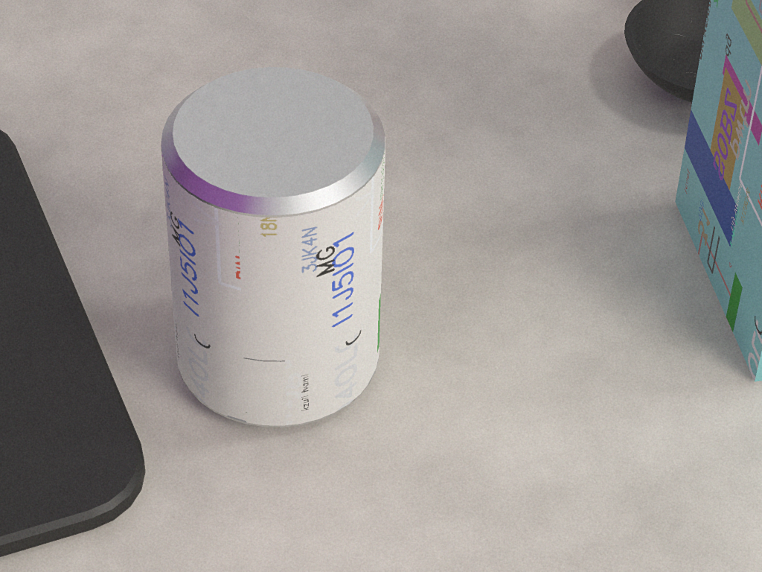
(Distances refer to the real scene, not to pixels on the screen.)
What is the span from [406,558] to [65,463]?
0.121 m

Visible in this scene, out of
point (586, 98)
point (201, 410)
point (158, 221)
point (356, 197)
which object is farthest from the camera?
point (586, 98)

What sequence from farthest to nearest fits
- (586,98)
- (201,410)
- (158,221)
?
1. (586,98)
2. (158,221)
3. (201,410)

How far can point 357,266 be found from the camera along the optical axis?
2.164 feet

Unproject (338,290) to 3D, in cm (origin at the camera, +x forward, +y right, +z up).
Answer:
(65.9, -1.4, -0.1)

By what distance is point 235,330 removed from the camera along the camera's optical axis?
665 mm

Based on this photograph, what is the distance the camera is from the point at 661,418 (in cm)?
71.0

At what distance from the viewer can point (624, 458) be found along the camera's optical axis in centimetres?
69.6

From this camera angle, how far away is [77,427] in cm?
68.7

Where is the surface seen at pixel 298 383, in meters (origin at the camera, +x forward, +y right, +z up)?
(0.682, -0.028, -0.034)

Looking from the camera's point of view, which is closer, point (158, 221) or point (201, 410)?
point (201, 410)

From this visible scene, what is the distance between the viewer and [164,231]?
30.43 inches

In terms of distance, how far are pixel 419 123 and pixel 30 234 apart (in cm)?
17.2

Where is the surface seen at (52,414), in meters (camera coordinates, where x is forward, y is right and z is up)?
(0.691, -0.115, -0.045)

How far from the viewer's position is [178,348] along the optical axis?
70.3 cm

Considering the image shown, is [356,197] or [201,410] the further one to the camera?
[201,410]

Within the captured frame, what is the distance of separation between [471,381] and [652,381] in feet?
0.218

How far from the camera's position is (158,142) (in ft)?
2.659

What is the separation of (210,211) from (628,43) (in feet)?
0.872

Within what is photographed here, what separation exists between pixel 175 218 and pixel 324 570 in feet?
0.417

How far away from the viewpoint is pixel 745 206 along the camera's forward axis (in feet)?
2.327

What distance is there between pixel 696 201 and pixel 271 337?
0.194m
